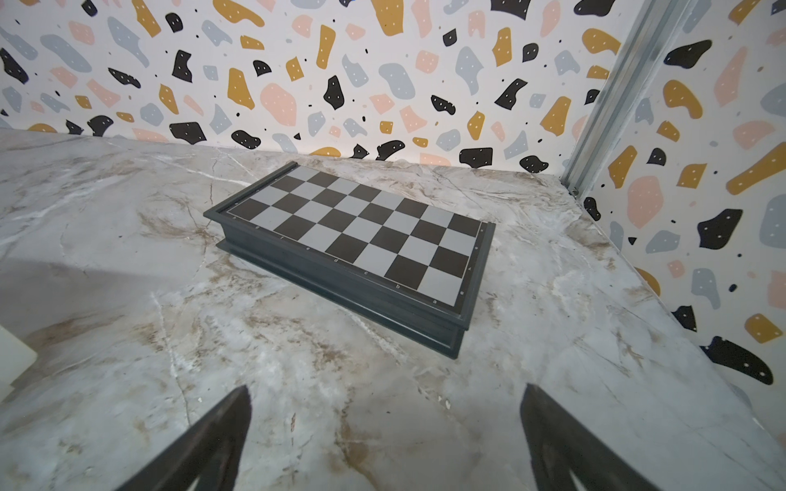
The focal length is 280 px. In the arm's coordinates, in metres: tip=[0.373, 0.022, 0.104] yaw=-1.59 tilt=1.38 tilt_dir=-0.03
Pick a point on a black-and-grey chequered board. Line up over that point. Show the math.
Black-and-grey chequered board: at (407, 241)
Going straight down, the gripper lands at: (378, 486)
Offset right in the picture ≈ 0.018 m
Offset up in the picture ≈ 0.151 m
Picture right, in the arm's axes = (cos(yaw), sin(yaw)) = (cos(-1.59), sin(-1.59)) = (-0.019, -1.000)
Picture up, in the arm's axes = (-sin(yaw), cos(yaw)) = (1.000, -0.019)
Move = offset right × picture right + offset up × picture up = 0.018 × (-0.019, -1.000) + 0.151 × (1.000, -0.019) = (0.151, -0.021) m
New position = tip + move = (0.373, 0.022) + (0.151, -0.021) = (0.524, 0.001) m
Length of the move = √(0.151² + (-0.021)²) = 0.152 m
Already lined up (within 0.02 m)? 0.152 ≥ 0.02, so no
